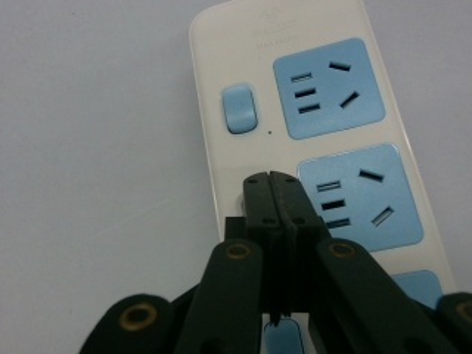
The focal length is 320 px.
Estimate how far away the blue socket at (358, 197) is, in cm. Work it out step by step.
Real size ~ 3.4 cm
Endpoints: (345, 152), (375, 251)
Apparent size = sqrt((375 - 345)**2 + (251 - 152)**2) = 103 px
Distance = focal length * real size / apparent size = 320 * 3.4 / 103 = 10.6 cm
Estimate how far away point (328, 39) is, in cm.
12.0
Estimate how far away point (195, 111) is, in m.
0.157
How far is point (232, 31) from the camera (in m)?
0.129
